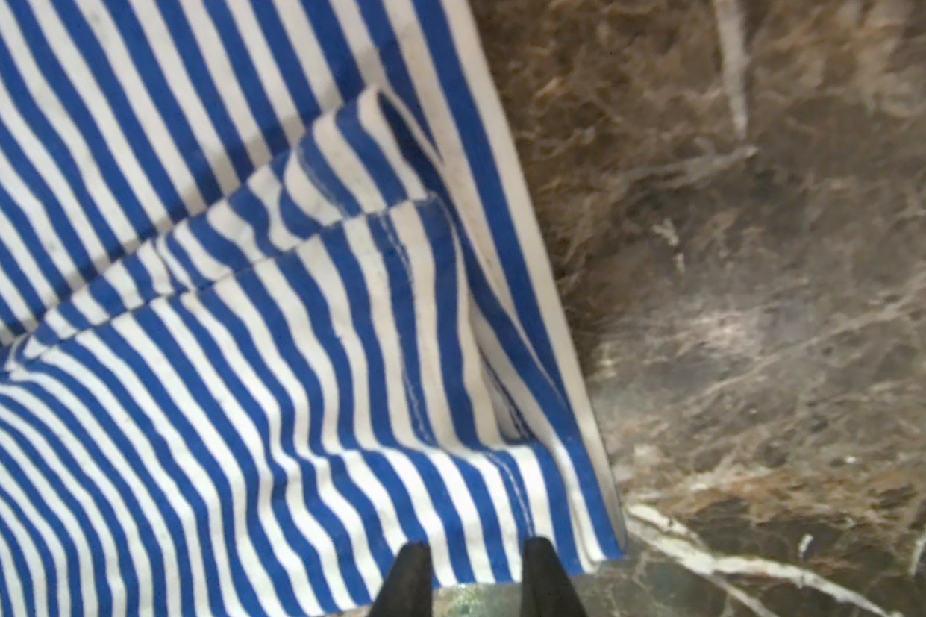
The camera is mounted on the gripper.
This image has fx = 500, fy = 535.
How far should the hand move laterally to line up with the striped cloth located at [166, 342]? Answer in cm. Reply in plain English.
Measured left/right from the fingertips, the striped cloth located at [166, 342] sits 7.2cm left.
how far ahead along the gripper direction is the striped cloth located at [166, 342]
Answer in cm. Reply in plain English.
Only counting the approach direction, the striped cloth located at [166, 342] is forward of the fingertip plane by 3.4cm.
